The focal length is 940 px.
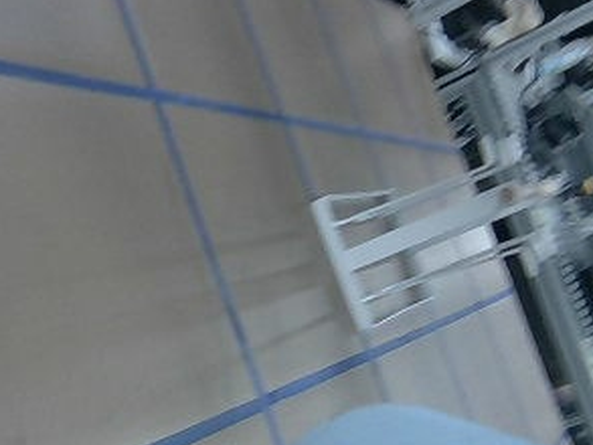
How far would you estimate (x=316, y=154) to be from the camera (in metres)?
0.804

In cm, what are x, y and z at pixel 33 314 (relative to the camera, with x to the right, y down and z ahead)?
(-12.9, 4.5, 44.8)

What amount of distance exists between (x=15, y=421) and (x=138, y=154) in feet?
0.712

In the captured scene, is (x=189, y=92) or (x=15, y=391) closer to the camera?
(x=15, y=391)

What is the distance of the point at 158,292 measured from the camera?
542 millimetres

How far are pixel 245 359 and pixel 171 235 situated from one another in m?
0.092

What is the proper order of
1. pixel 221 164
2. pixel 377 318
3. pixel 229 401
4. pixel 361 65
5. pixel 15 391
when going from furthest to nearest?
pixel 361 65, pixel 377 318, pixel 221 164, pixel 229 401, pixel 15 391

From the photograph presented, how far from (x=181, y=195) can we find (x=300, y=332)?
13.6 cm

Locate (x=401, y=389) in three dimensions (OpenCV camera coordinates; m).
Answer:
(0.085, 0.135, 0.762)

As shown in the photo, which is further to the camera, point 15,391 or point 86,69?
point 86,69

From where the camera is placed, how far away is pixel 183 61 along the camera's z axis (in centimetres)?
67.4

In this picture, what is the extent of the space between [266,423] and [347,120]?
0.386m

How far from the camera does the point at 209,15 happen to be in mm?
740

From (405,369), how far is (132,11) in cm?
36.2

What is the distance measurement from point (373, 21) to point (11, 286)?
0.701 meters

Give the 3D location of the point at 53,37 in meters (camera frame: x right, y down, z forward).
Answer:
(-0.143, -0.109, 0.555)

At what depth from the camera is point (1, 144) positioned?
1.566 ft

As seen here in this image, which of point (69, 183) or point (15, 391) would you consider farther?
point (69, 183)

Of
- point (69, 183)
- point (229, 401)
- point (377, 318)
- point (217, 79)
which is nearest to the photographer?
point (69, 183)

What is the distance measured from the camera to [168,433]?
0.498 metres

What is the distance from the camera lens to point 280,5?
0.864m

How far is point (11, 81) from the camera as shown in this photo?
0.504 metres

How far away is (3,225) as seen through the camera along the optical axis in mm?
455
